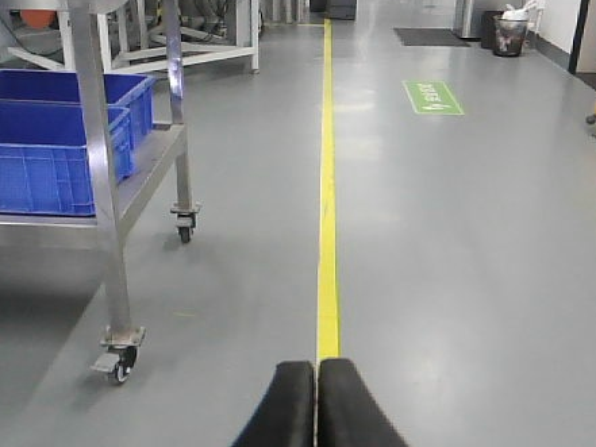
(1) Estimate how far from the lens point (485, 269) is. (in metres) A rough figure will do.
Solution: Roughly 2.12 metres.
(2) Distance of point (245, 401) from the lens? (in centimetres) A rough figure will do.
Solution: Depth: 153 centimetres.
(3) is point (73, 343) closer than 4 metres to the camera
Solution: Yes.
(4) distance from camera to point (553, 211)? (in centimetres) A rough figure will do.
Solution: The camera is 254 centimetres from point (553, 211).
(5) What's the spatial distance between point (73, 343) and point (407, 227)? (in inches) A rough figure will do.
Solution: Around 47 inches.
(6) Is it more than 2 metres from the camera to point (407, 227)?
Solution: Yes.
